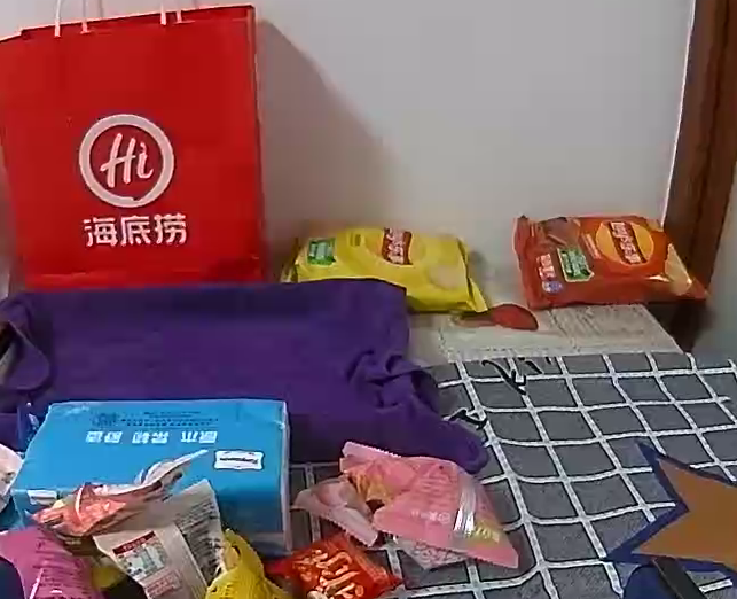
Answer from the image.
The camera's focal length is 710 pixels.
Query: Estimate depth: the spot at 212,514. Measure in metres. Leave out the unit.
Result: 0.349
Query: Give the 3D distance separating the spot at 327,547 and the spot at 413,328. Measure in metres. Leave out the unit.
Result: 0.294
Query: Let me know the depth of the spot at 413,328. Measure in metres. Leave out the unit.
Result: 0.633
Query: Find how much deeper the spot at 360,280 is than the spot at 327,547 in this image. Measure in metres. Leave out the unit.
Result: 0.262
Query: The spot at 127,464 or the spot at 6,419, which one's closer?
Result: spot at 127,464
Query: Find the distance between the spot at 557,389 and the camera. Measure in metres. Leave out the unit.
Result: 0.540
